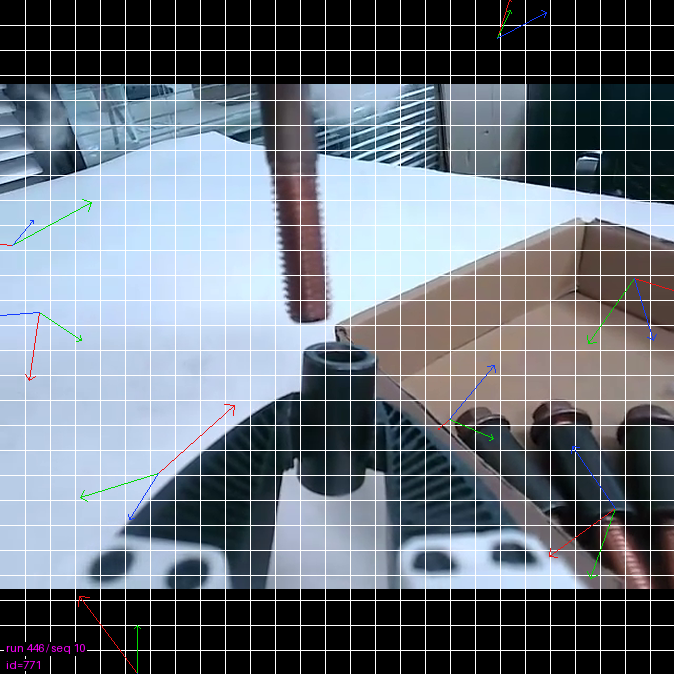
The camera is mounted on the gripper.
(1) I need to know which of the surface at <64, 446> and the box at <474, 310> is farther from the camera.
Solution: the box at <474, 310>
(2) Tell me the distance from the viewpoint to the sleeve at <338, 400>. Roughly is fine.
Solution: about 12 cm
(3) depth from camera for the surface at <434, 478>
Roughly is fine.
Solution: about 10 cm
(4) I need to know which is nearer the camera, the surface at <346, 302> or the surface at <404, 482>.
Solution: the surface at <404, 482>
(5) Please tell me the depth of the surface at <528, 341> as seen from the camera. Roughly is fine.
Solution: about 24 cm
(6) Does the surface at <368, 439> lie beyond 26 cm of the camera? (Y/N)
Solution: N
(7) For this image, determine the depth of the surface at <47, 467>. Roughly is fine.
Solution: about 18 cm
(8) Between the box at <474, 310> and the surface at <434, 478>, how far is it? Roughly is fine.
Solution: about 15 cm
